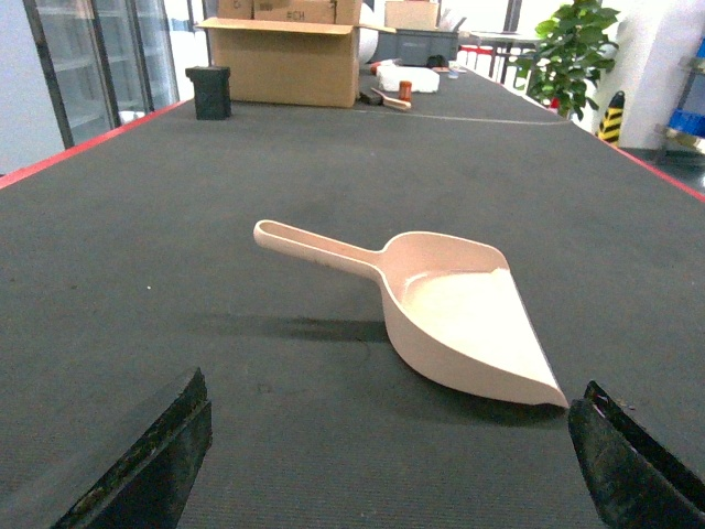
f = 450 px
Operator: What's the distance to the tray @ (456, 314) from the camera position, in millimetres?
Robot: 461 mm
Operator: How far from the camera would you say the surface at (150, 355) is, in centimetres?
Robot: 39.8 cm
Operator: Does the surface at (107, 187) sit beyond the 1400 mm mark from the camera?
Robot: no
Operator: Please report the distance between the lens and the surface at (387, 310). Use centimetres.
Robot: 39.9 cm
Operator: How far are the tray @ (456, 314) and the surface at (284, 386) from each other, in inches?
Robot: 7.6 in
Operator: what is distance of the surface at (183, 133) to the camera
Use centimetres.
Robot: 120.5 cm
